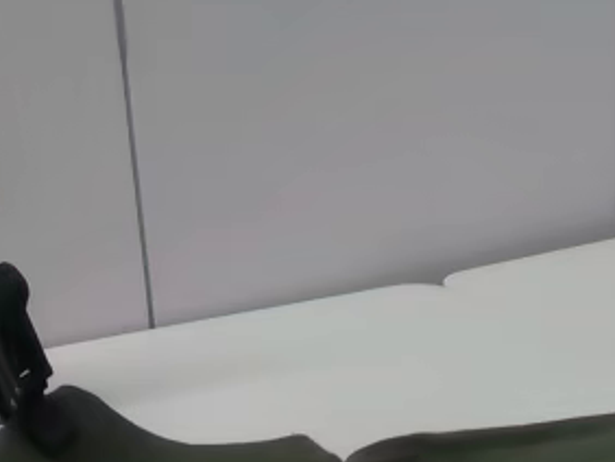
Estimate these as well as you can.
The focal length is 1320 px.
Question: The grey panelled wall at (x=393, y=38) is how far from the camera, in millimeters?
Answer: 923 millimeters

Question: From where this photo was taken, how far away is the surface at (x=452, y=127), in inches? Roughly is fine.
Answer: 38 inches

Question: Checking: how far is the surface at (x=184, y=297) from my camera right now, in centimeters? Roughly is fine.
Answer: 88 centimeters

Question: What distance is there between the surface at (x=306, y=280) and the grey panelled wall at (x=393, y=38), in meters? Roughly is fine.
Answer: 0.18 meters

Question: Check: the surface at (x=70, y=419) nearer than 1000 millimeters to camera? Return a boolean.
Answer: true

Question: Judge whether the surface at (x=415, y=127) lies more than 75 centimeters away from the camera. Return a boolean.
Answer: true

